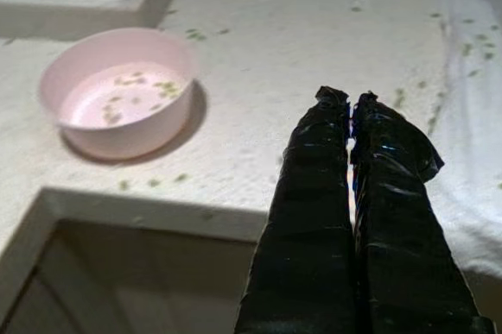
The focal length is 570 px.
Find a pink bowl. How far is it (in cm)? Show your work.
Location: (118, 81)
Endpoints: (39, 93), (192, 93)
Size in pixels = 192 - 39 = 153 px
Physical size ≈ 11.8 cm
Depth = focal length × physical size / size in pixels = 570 × 11.8 / 153 = 44.0 cm
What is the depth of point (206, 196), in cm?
40.3
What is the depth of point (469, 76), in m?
0.476
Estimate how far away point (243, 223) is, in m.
0.407
